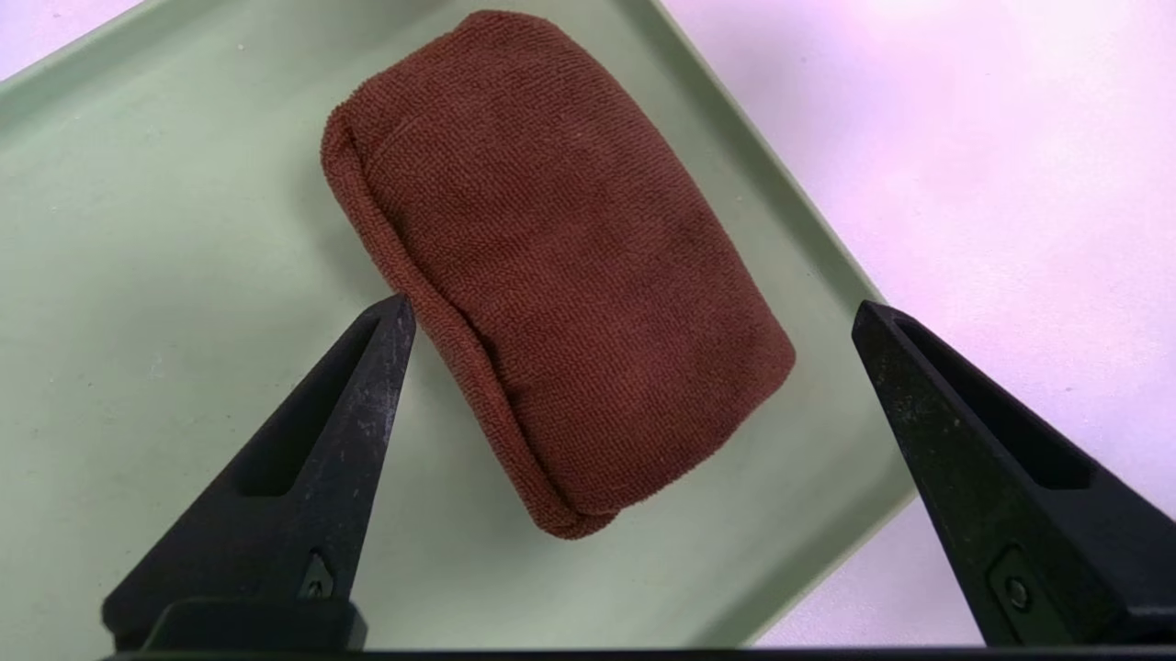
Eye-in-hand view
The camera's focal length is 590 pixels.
Operator: Is the green tray near (189, 276) closest to the right or left edge of the photo?
Robot: left
Operator: Suppose someone pokes the green tray near (189, 276) so it slides right in the picture; does it go toward the centre or away from the centre of the frame?
Robot: toward the centre
